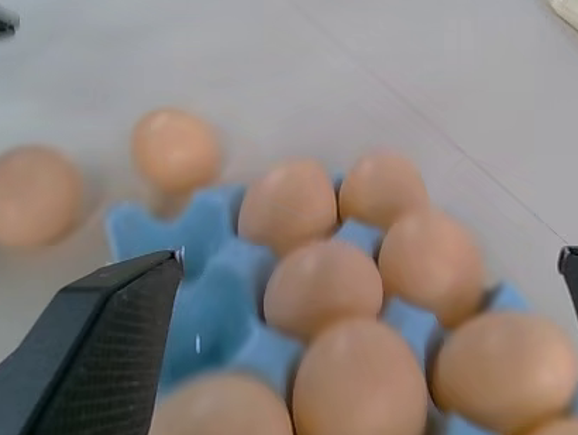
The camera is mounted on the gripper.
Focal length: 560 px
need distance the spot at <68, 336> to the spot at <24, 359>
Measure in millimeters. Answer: Close to 5 mm.
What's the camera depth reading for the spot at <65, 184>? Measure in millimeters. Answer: Roughly 253 mm.
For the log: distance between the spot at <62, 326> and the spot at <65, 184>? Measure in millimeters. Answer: 196 mm
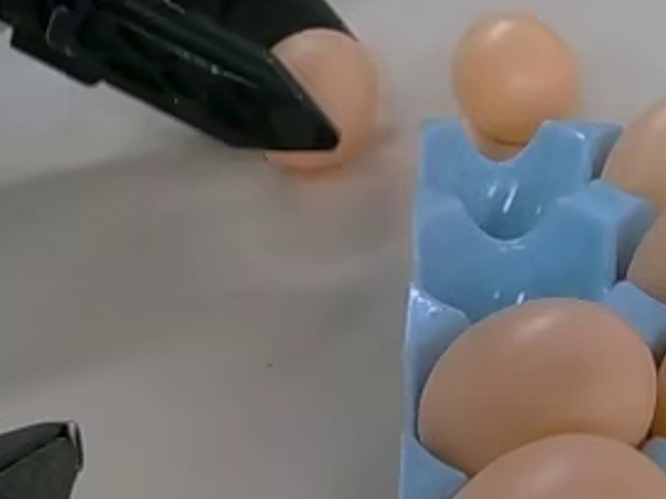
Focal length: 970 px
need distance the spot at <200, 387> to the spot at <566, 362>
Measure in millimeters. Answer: Close to 105 mm.
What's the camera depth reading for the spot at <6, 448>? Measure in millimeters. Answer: Roughly 90 mm.
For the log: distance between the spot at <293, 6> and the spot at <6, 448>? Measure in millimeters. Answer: 279 mm
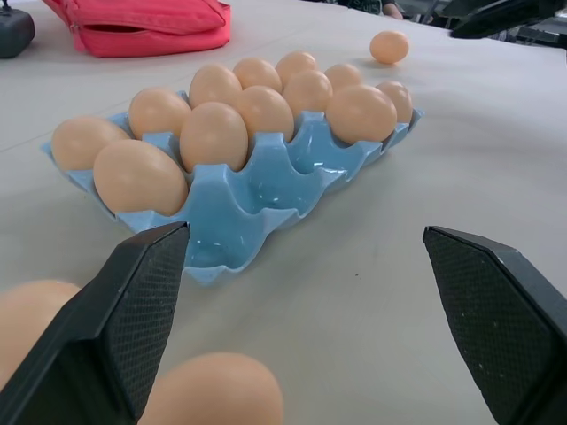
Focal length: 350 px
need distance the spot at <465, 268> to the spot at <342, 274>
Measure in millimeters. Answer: Close to 90 mm.
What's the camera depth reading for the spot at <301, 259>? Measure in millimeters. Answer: Roughly 176 mm.
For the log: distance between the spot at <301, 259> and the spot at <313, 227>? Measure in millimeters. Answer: 28 mm
